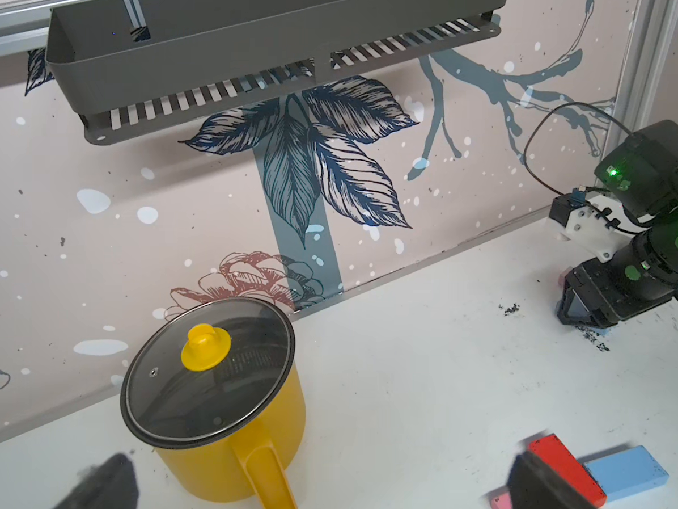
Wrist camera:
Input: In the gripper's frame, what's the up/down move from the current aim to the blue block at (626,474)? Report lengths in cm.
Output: 23.1 centimeters down.
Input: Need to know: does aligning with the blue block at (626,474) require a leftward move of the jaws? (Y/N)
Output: N.
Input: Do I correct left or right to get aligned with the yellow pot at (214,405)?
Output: Left.
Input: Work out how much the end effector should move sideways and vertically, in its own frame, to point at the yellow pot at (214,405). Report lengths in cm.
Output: 9.1 centimeters left, 17.4 centimeters down.
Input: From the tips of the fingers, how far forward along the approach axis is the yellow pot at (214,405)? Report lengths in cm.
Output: 17.9 centimeters.
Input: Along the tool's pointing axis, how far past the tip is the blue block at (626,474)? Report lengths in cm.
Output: 15.8 centimeters.
